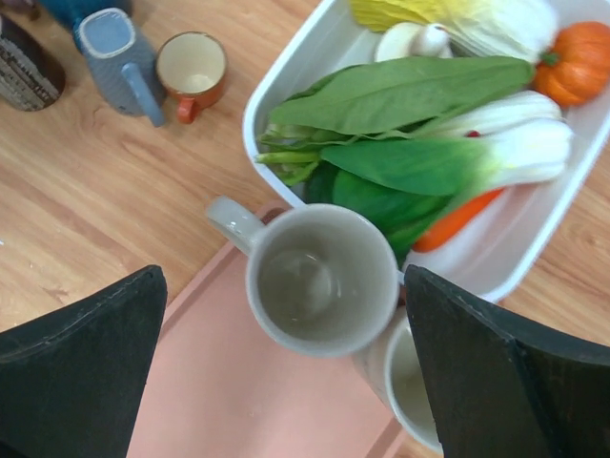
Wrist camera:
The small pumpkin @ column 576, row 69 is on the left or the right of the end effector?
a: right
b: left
a
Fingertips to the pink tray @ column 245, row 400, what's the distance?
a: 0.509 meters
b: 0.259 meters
b
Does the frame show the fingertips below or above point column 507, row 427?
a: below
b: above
b
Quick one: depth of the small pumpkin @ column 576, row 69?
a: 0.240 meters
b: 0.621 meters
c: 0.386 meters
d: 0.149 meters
c
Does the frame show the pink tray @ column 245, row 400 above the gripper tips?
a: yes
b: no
b
